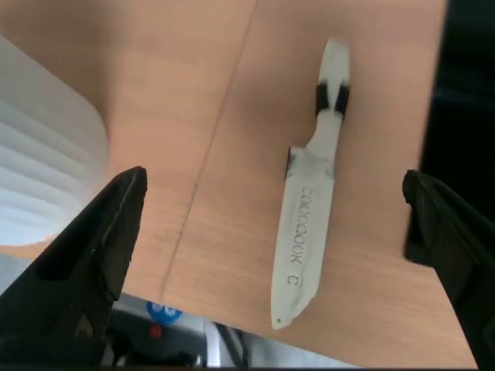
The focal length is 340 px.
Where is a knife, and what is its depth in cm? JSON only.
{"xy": [312, 224], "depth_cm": 30.8}
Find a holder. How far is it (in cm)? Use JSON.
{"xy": [4, 156], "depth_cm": 23.0}
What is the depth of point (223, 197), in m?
0.335
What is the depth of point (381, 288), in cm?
30.7
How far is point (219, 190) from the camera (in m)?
0.337
